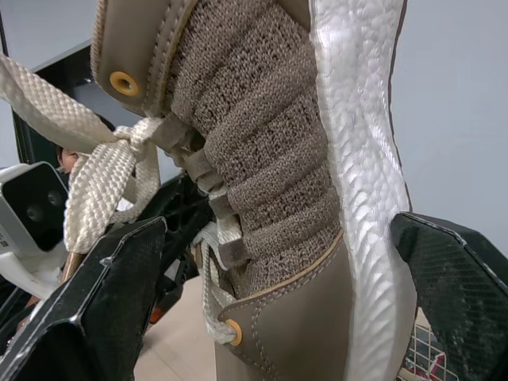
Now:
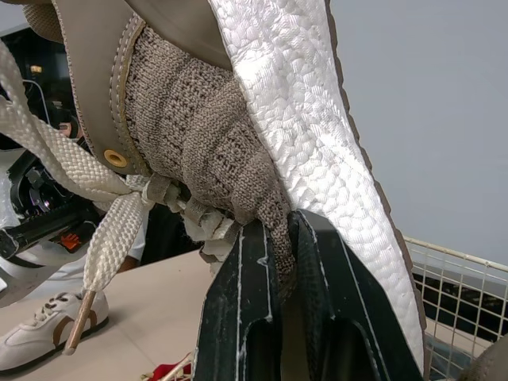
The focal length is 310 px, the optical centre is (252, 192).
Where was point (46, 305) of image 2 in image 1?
hidden
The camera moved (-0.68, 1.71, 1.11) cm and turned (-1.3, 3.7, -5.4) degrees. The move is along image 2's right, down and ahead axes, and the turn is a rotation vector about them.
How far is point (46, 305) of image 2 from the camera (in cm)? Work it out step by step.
Match in image 1: hidden, so can't triangulate
Depth by eye: about 43.7 cm
